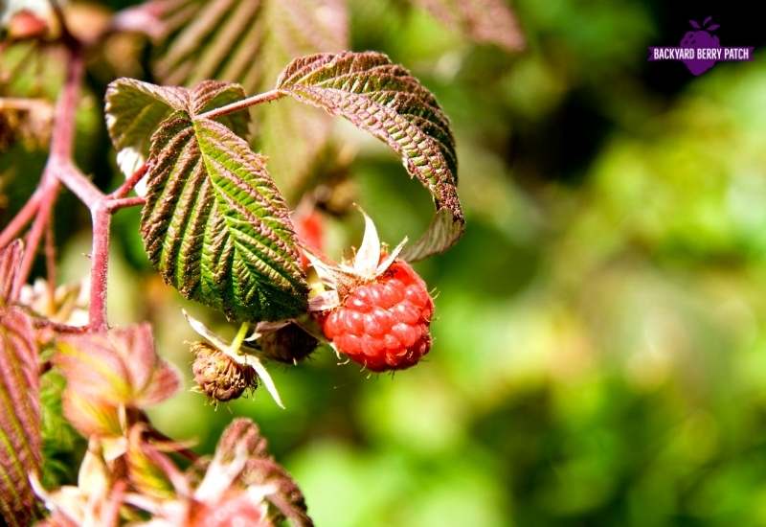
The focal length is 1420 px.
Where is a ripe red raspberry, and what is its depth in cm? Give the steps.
Position in the image: (373, 307)
Opposite edges: (308, 251), (408, 366)
Apparent size = sqrt((408 - 308)^2 + (366 - 251)^2) = 152 px
True size ≈ 2.4 cm
Depth = focal length * true size / apparent size = 1420 * 2.4 / 152 = 22.4 cm
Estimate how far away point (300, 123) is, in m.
0.282
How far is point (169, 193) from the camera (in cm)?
21.4
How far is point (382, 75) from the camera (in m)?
0.221
